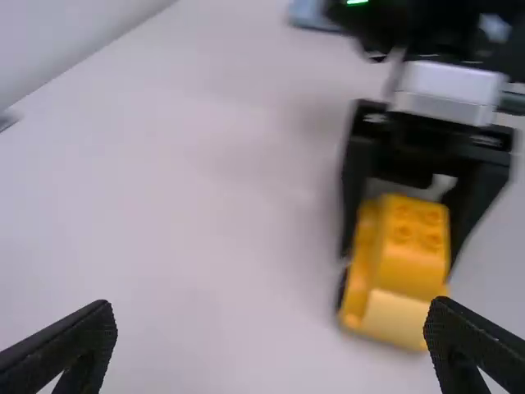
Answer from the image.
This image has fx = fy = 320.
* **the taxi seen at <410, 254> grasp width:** 5.3 cm
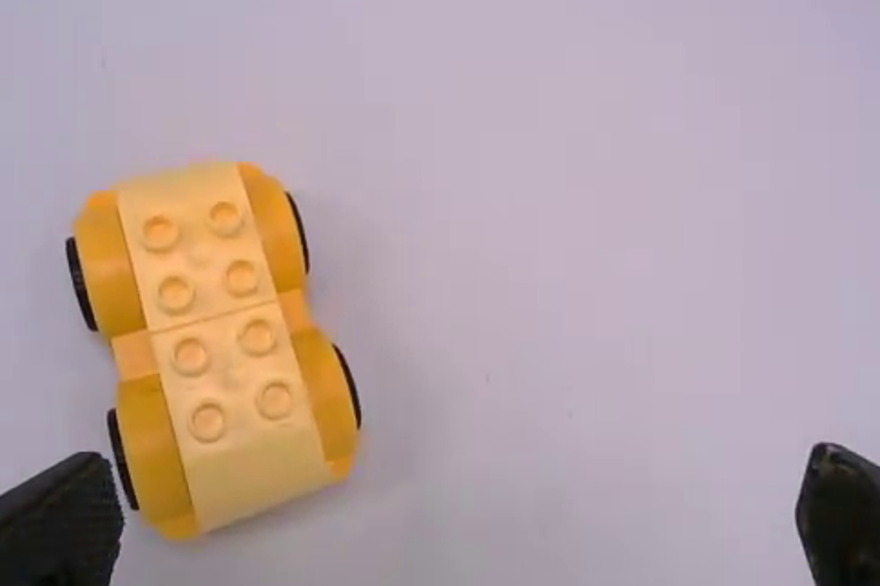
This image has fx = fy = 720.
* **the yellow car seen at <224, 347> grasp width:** 5.2 cm
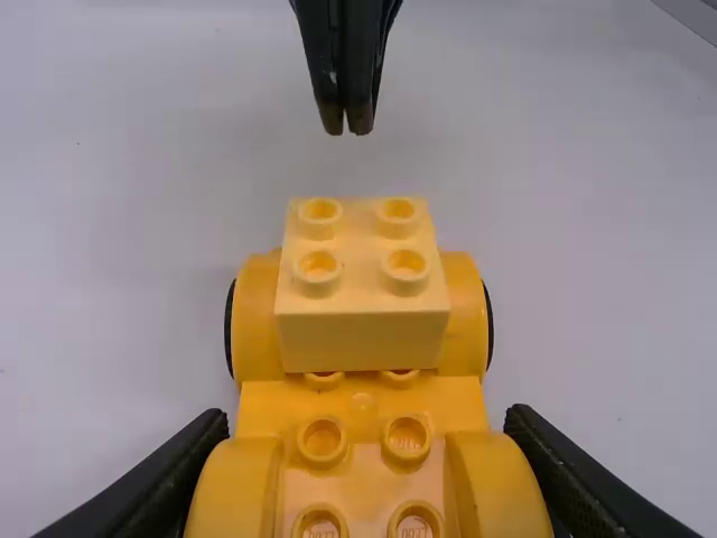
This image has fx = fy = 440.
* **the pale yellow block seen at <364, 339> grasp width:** 3.3 cm
